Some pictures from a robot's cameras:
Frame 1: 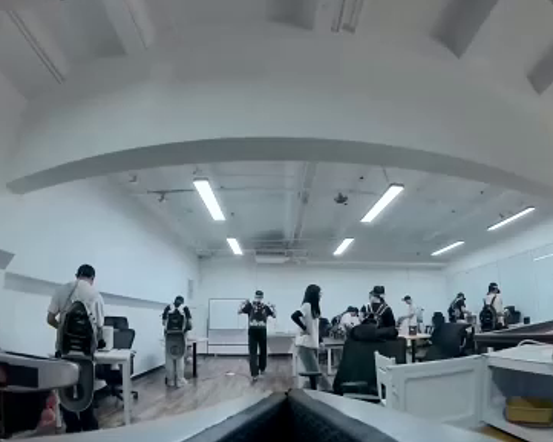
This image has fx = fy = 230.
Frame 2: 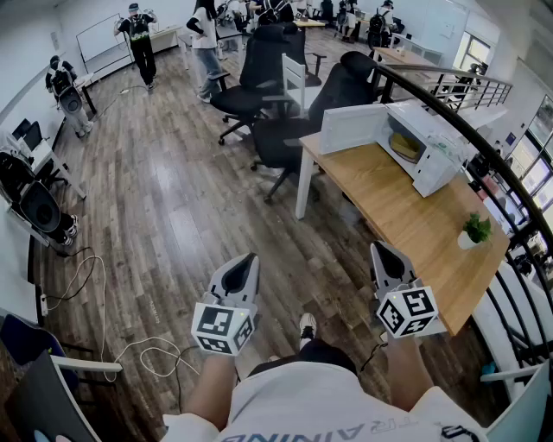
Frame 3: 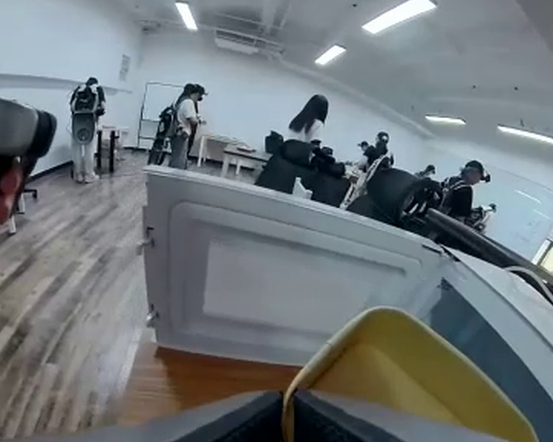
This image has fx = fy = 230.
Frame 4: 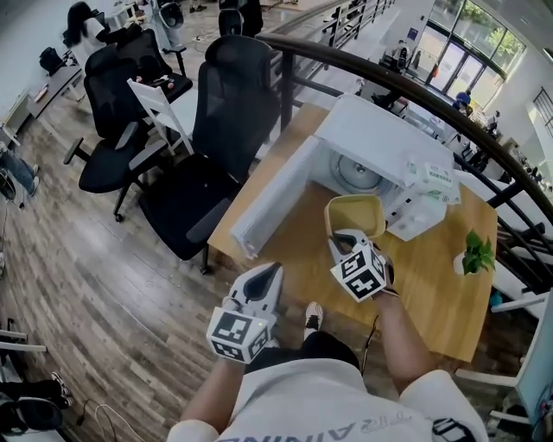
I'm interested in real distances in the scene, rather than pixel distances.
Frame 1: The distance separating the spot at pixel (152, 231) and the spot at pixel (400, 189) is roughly 4.31 metres.
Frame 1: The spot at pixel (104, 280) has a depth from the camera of 2.91 metres.
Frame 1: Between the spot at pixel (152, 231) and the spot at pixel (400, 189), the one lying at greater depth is the spot at pixel (152, 231).
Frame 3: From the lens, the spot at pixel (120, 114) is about 4.59 metres away.
